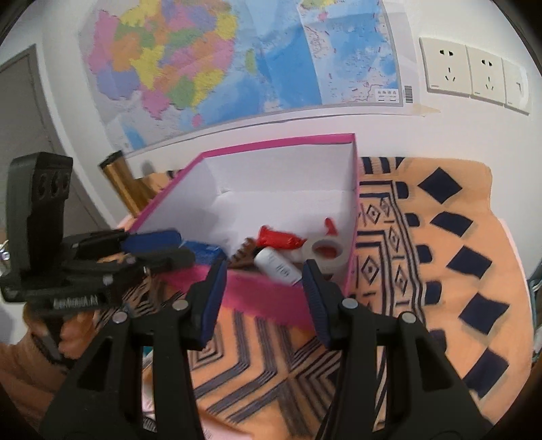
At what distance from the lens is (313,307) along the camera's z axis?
0.287ft

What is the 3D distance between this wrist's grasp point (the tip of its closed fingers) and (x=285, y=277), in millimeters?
90

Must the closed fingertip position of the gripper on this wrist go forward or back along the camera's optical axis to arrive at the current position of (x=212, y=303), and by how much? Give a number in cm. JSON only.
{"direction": "back", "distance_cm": 4.5}

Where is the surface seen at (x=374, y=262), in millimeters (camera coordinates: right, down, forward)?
(139, 62, 229)

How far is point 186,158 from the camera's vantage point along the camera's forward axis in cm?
51.4

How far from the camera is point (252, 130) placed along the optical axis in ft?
1.25

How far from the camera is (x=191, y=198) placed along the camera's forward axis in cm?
37.8

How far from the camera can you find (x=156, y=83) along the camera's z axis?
1.253ft

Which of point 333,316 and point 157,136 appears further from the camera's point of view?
point 157,136

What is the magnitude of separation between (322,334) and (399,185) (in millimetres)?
308

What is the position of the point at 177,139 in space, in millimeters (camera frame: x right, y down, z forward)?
(-217, -186, 478)

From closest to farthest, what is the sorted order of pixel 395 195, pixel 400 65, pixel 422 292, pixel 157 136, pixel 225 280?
pixel 225 280 < pixel 422 292 < pixel 400 65 < pixel 395 195 < pixel 157 136

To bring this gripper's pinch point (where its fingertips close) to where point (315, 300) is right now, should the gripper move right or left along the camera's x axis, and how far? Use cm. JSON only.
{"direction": "right", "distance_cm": 2.2}

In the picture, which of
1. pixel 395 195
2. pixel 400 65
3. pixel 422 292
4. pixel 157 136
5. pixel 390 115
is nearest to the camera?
pixel 422 292

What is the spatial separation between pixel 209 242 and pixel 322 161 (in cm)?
23.0

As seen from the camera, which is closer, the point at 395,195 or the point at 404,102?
the point at 404,102

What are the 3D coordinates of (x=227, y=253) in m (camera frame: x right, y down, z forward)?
(-0.055, 0.062, 0.311)

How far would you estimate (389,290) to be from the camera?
19.2 centimetres

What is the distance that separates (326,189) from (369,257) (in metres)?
0.15

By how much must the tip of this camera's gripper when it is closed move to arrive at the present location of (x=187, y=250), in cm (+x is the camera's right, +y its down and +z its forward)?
(-5.7, -0.8, 1.8)

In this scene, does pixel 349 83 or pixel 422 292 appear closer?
pixel 422 292

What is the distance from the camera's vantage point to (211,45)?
0.28 meters

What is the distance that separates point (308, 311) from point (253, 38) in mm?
384

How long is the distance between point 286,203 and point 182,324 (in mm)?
307

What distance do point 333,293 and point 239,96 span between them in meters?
0.37

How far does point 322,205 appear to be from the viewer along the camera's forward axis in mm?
329

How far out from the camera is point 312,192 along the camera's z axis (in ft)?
1.18
